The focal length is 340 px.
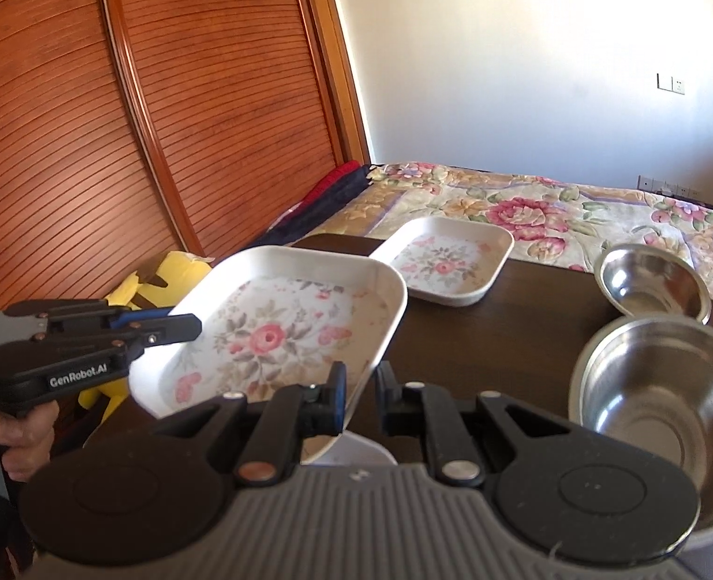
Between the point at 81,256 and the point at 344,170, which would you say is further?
the point at 344,170

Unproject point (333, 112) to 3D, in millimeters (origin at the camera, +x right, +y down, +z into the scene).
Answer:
(-88, -669, 1188)

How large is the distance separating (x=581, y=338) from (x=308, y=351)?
24.1 cm

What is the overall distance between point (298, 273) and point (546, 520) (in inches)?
7.74

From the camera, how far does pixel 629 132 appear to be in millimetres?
1279

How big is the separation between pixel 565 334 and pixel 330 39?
7.316 feet

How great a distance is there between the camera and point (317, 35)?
100.5 centimetres

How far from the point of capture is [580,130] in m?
1.454

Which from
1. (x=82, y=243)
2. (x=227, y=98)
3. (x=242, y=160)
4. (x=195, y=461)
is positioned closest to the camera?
(x=195, y=461)

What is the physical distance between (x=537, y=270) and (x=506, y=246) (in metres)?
0.049

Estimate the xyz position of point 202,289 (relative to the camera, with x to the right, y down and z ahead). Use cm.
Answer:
(-9.8, 0.0, 20.6)

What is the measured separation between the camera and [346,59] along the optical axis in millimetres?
1885

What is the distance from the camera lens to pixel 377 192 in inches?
47.90

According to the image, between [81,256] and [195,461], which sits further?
[81,256]

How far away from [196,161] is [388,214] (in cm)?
60.5

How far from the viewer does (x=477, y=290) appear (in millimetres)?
342

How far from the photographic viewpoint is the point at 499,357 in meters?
0.271

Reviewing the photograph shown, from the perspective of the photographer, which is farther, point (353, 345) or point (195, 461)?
point (353, 345)

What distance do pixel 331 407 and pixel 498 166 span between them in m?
2.117

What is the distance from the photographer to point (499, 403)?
0.268 feet

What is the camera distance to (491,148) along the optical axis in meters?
1.825

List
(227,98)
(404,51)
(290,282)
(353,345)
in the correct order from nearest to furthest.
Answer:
(353,345)
(290,282)
(227,98)
(404,51)

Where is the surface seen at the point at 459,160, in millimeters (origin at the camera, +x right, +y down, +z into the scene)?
(642, -805, 1991)
